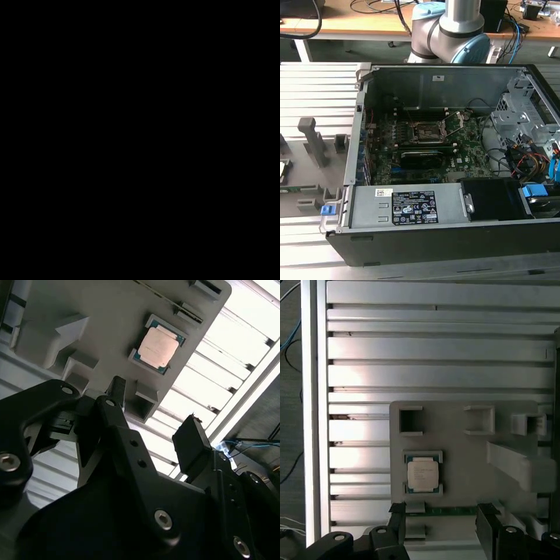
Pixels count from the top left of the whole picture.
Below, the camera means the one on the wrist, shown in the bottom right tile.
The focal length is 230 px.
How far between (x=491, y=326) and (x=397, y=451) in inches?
8.97

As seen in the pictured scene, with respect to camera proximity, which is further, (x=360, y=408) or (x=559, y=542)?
(x=360, y=408)

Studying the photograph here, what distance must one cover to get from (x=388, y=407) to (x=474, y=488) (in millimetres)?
173

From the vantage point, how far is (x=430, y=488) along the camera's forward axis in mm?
320

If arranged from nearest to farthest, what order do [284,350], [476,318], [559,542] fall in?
[559,542]
[476,318]
[284,350]

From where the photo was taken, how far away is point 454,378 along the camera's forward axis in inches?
13.20

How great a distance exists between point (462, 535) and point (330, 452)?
23.1cm

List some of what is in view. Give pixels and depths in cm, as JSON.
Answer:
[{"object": "cpu", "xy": [423, 474], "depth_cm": 31.8}]

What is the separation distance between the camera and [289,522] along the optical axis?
117.2 centimetres

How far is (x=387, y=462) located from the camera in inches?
13.36

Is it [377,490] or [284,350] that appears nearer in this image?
[377,490]

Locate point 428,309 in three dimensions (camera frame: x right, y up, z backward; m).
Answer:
(0.012, 0.159, -0.333)

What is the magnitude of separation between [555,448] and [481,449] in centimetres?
10.5

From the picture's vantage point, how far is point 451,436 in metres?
0.332

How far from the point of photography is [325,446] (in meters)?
0.338

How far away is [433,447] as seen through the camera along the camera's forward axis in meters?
0.332

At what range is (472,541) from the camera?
1.125 ft

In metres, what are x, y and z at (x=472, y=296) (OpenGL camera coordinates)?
(0.076, 0.178, -0.331)
